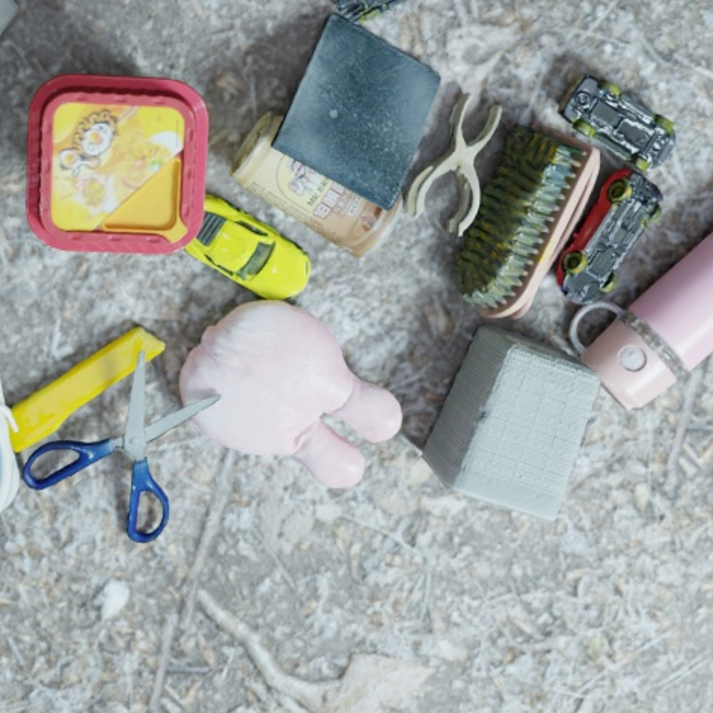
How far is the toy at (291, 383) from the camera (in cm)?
101.9
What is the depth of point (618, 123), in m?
0.993
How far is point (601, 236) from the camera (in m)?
1.010
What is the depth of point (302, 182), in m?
0.957
